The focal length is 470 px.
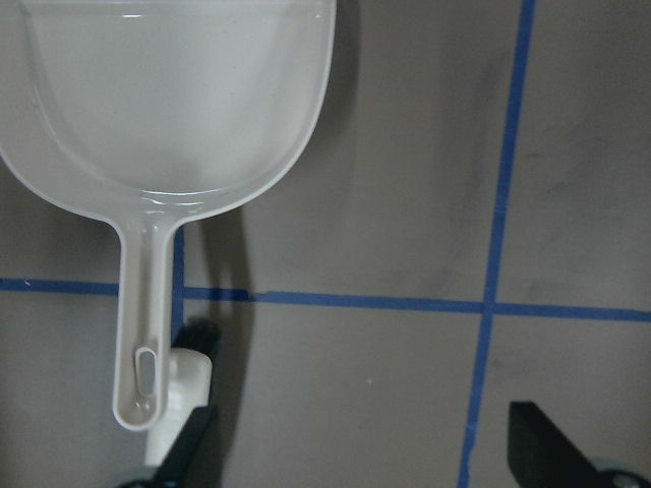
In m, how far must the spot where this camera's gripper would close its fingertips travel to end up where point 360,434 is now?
0.250

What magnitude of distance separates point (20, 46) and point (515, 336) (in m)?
0.421

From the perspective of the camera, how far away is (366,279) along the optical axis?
36.7 centimetres

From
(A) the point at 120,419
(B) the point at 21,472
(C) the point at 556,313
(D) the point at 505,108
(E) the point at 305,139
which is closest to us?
(A) the point at 120,419

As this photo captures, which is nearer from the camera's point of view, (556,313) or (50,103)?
(50,103)

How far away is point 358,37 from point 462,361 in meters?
0.260

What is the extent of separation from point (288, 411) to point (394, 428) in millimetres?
88

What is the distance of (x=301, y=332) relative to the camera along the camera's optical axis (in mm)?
375

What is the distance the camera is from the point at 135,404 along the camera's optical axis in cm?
29.1

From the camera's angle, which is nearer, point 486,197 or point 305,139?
point 305,139

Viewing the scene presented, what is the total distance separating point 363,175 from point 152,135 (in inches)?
6.24

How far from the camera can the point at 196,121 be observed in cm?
34.5

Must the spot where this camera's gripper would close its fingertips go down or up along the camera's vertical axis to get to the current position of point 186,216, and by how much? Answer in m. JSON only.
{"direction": "up", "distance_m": 0.076}

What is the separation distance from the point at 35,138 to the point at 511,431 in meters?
0.343

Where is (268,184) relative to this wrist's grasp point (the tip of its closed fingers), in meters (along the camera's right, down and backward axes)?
(-0.050, -0.097, -0.140)

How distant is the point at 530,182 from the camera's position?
1.162 ft

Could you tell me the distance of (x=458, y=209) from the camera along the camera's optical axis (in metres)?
0.358

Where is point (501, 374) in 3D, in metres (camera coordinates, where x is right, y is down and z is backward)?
(0.141, 0.104, -0.381)

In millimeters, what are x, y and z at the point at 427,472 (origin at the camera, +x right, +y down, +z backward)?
(85, 190, -396)

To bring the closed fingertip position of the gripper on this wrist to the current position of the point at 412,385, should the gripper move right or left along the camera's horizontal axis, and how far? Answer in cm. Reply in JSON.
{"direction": "right", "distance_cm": 5.7}

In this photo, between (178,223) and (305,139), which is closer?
(178,223)

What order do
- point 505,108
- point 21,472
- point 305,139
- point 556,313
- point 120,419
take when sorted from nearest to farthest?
1. point 120,419
2. point 305,139
3. point 505,108
4. point 556,313
5. point 21,472

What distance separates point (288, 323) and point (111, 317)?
14.0cm

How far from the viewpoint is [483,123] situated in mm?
347

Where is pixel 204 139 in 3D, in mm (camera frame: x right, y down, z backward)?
(-90, -78, -347)

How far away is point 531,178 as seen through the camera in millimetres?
354

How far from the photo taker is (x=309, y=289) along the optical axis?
1.209 feet
